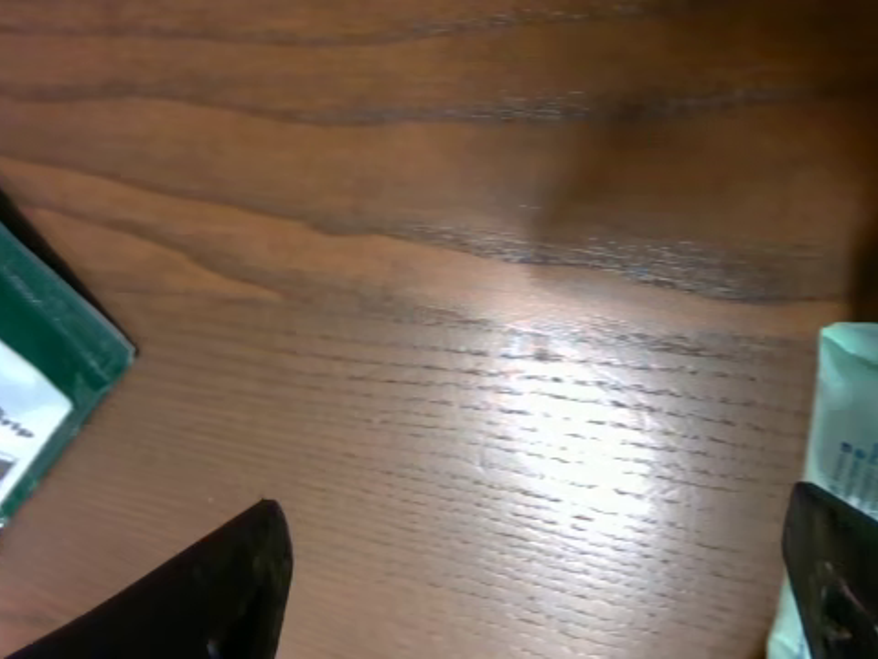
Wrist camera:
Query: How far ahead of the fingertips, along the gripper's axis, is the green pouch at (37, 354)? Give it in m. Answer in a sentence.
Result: The approach depth from the fingertips to the green pouch at (37, 354) is about 0.102 metres.
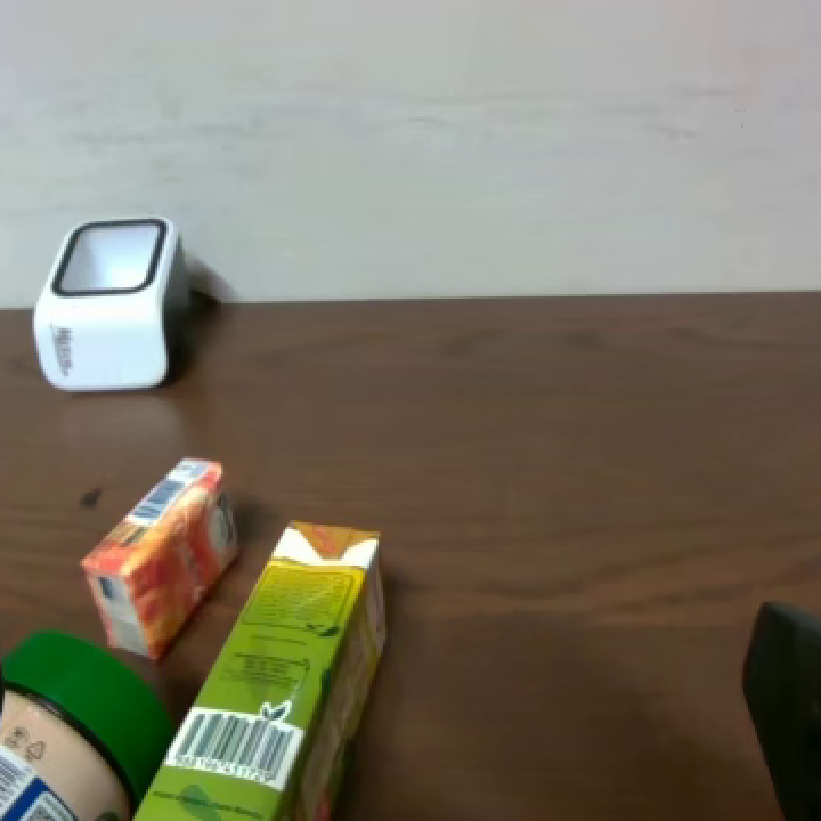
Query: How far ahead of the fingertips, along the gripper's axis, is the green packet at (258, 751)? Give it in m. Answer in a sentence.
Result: The approach depth from the fingertips to the green packet at (258, 751) is about 0.073 metres.
